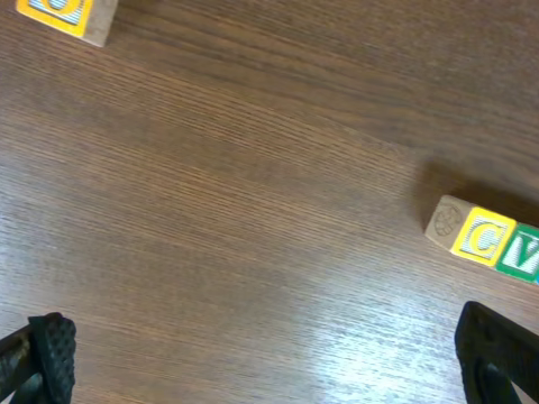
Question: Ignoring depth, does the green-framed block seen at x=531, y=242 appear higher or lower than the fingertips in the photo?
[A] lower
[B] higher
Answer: B

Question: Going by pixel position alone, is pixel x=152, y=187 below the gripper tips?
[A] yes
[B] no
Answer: B

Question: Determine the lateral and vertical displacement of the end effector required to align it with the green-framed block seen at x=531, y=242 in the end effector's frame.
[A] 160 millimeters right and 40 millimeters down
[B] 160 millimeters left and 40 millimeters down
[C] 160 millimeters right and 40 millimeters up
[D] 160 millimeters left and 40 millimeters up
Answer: A

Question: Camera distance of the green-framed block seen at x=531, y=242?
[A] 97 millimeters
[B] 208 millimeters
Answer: B

